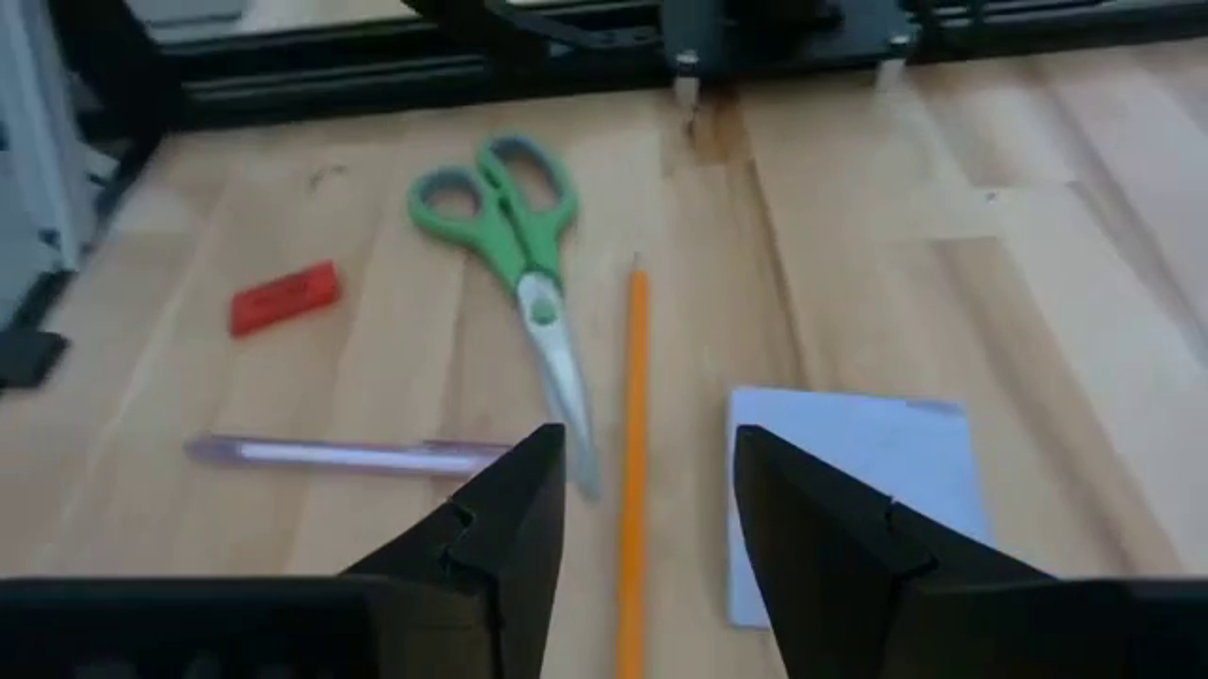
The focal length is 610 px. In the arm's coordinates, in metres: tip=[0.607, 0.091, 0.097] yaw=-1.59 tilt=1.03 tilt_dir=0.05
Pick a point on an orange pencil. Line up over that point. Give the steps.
Orange pencil: at (631, 574)
Where the gripper would land: (668, 605)
Offset right in the picture ~ -0.011 m
Offset up in the picture ~ 0.009 m
Picture right, in the arm's axes = (cos(yaw), sin(yaw)) = (cos(-1.59), sin(-1.59)) = (-0.019, -1.000)
Picture up, in the arm's axes = (-sin(yaw), cos(yaw)) = (1.000, -0.019)
Move = offset right * picture right + offset up * picture up = -0.011 * (-0.019, -1.000) + 0.009 * (1.000, -0.019) = (0.009, 0.011) m
New position = tip + move = (0.607, 0.091) + (0.009, 0.011) = (0.616, 0.102) m
Distance to move = sqrt(0.009**2 + 0.011**2) = 0.014 m
Lined up already (within 0.02 m)? 0.014 < 0.02, so yes
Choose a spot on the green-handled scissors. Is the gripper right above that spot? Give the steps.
Green-handled scissors: at (510, 232)
Where the gripper would land: (668, 605)
Offset right in the picture ~ -0.062 m
Offset up in the picture ~ 0.160 m
Picture right, in the arm's axes = (cos(yaw), sin(yaw)) = (cos(-1.59), sin(-1.59)) = (-0.019, -1.000)
Picture up, in the arm's axes = (-sin(yaw), cos(yaw)) = (1.000, -0.019)
Move = offset right * picture right + offset up * picture up = -0.062 * (-0.019, -1.000) + 0.160 * (1.000, -0.019) = (0.161, 0.059) m
New position = tip + move = (0.607, 0.091) + (0.161, 0.059) = (0.768, 0.150) m
Distance to move = sqrt(0.161**2 + 0.059**2) = 0.171 m
Lined up (within 0.02 m)? 0.171 >= 0.02, so no
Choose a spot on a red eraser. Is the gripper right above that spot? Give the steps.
Red eraser: at (304, 291)
Where the gripper would land: (668, 605)
Offset right in the picture ~ -0.153 m
Offset up in the picture ~ 0.133 m
Picture right, in the arm's axes = (cos(yaw), sin(yaw)) = (cos(-1.59), sin(-1.59)) = (-0.019, -1.000)
Picture up, in the arm's axes = (-sin(yaw), cos(yaw)) = (1.000, -0.019)
Move = offset right * picture right + offset up * picture up = -0.153 * (-0.019, -1.000) + 0.133 * (1.000, -0.019) = (0.136, 0.150) m
New position = tip + move = (0.607, 0.091) + (0.136, 0.150) = (0.743, 0.241) m
Distance to move = sqrt(0.136**2 + 0.150**2) = 0.202 m
Lined up (within 0.02 m)? 0.202 >= 0.02, so no
